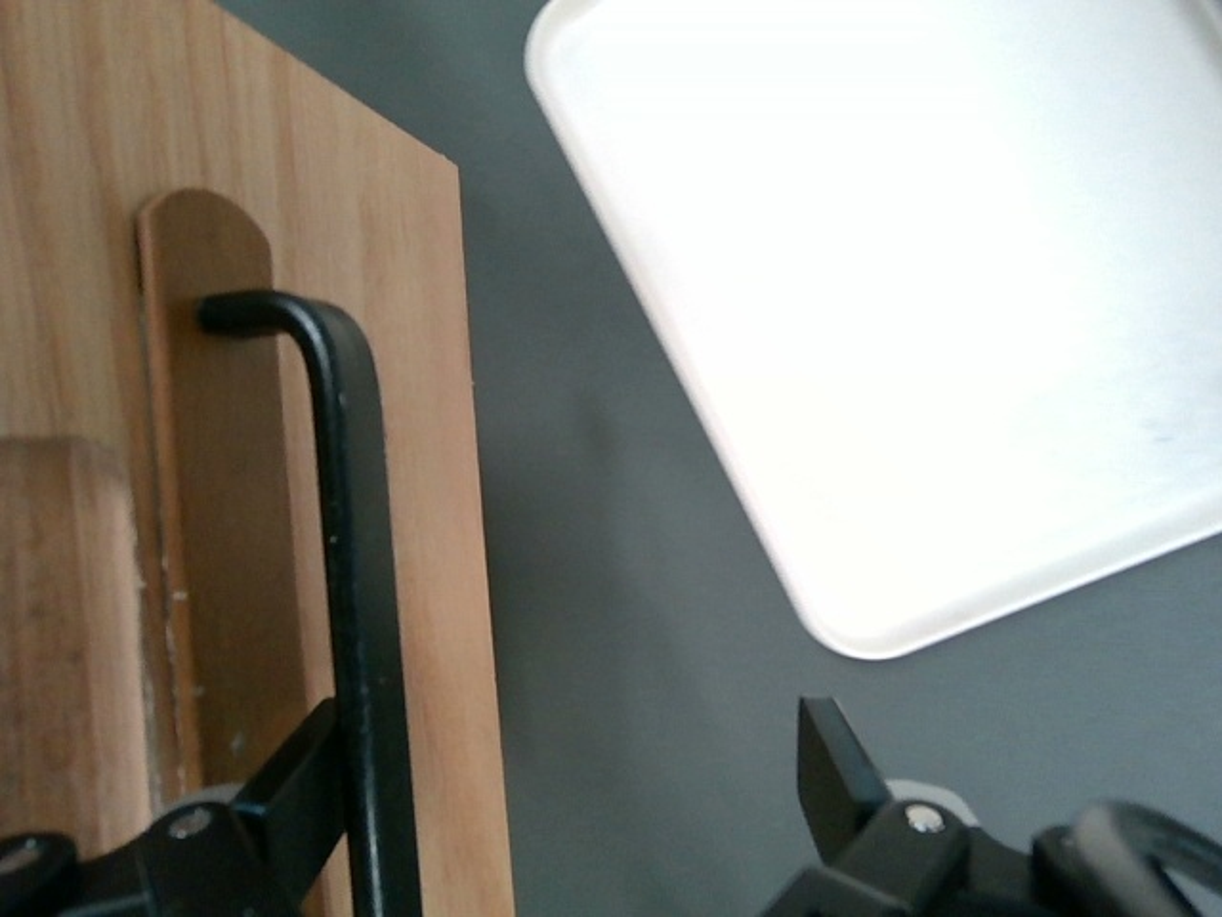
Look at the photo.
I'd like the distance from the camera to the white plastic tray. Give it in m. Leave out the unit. 0.352
